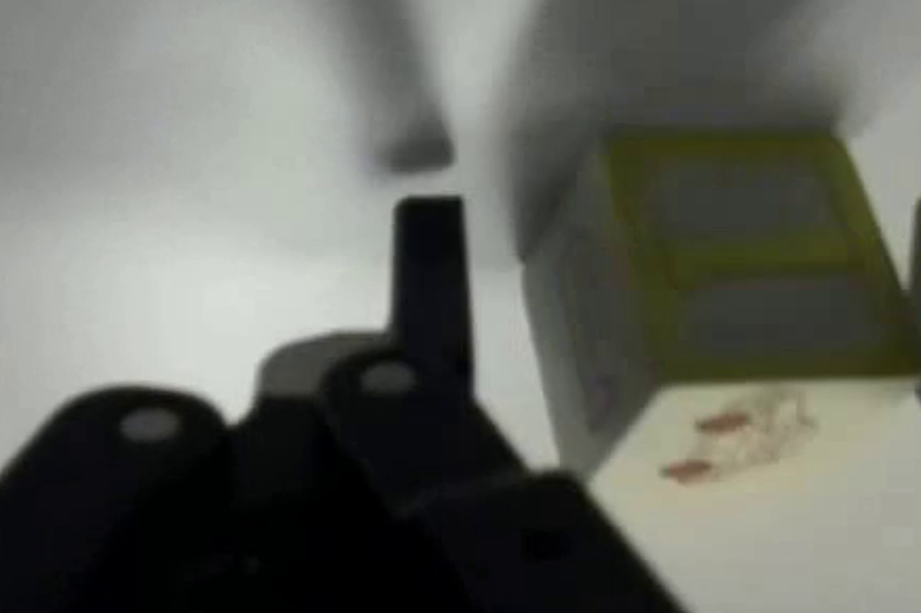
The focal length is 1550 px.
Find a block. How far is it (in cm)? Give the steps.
Pixel: (721, 326)
Edges: (648, 131), (772, 493)
Size in the image = √((772 − 648)² + (493 − 131)²) = 383 px
Actual size ≈ 4.1 cm
Depth = focal length × actual size ÷ size in the image = 1550 × 4.1 ÷ 383 = 16.6 cm
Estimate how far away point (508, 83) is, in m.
0.157
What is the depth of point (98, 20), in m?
0.139
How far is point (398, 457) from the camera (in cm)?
11.4
